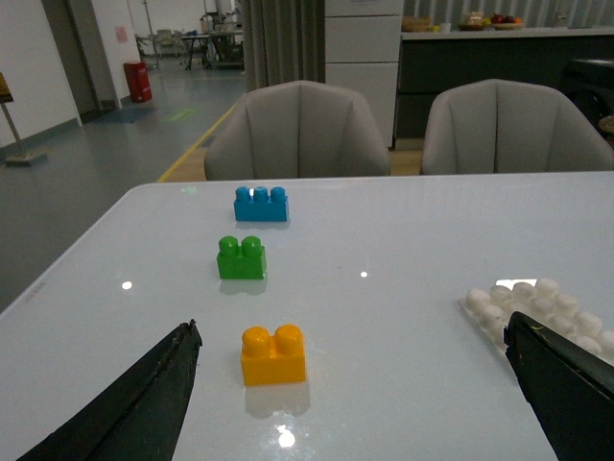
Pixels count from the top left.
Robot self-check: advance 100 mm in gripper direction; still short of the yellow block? yes
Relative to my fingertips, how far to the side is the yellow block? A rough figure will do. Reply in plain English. Roughly 41 mm to the left.
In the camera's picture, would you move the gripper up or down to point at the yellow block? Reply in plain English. The gripper should go down.
